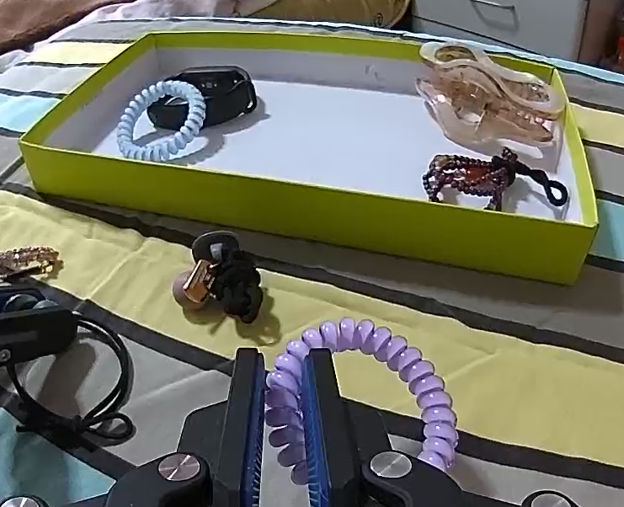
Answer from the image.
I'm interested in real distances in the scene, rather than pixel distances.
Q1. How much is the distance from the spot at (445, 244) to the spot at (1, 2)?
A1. Roughly 872 mm

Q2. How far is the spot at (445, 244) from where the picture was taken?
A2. Roughly 204 mm

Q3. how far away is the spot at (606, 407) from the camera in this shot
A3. Roughly 160 mm

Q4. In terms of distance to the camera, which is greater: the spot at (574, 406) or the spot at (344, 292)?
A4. The spot at (344, 292)

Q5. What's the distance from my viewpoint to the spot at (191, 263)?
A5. Roughly 218 mm

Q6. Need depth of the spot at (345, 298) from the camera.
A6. Roughly 203 mm

